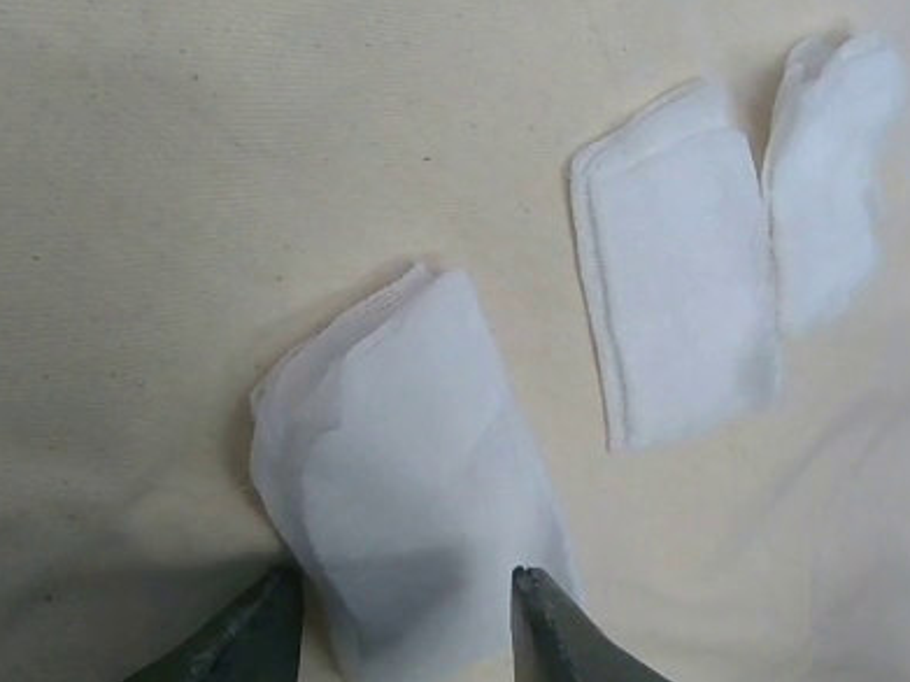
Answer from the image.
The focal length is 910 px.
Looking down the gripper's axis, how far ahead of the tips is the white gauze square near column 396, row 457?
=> 1.8 cm
